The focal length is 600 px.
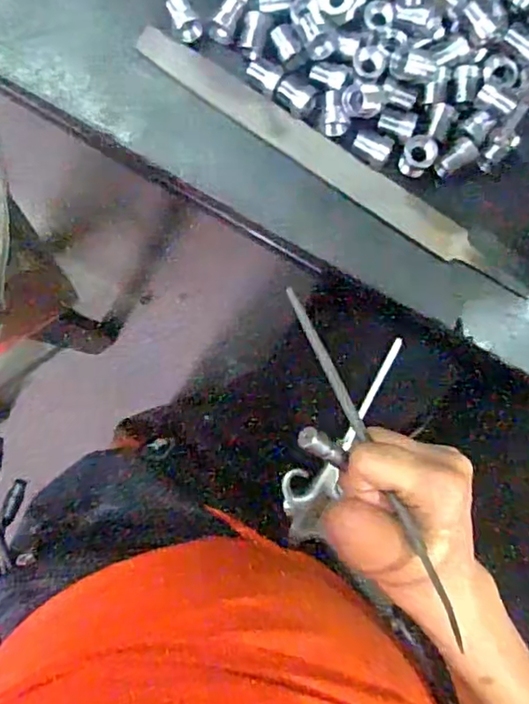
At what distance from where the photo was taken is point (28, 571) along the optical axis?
420 millimetres

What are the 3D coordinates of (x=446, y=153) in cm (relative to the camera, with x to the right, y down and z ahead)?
(11.6, -12.7, 38.3)

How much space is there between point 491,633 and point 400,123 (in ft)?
0.991

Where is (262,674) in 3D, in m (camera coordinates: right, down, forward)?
(-0.001, 0.166, 0.308)

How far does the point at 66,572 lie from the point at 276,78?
1.204 ft

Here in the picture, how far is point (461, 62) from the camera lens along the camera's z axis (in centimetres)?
37.9

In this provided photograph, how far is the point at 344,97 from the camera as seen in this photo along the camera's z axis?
376 mm

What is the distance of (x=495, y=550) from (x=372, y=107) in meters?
0.327

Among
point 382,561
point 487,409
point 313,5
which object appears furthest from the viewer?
point 487,409

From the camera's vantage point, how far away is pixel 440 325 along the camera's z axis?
15.58 inches

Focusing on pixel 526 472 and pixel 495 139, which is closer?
pixel 495 139

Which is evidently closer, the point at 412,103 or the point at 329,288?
the point at 412,103

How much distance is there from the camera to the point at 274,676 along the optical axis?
0.309 meters

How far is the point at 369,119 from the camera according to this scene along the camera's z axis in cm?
37.9

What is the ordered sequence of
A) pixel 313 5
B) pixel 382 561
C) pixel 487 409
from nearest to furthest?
pixel 382 561 < pixel 313 5 < pixel 487 409

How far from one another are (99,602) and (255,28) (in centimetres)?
38.1

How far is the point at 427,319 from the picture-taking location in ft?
1.304

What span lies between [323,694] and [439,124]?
1.112 ft

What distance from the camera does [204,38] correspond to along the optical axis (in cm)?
39.1

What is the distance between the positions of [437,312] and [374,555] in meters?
0.176

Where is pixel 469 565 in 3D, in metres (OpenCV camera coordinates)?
(0.104, 0.108, 0.306)

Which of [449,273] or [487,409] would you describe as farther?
[487,409]

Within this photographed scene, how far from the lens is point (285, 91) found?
1.249ft
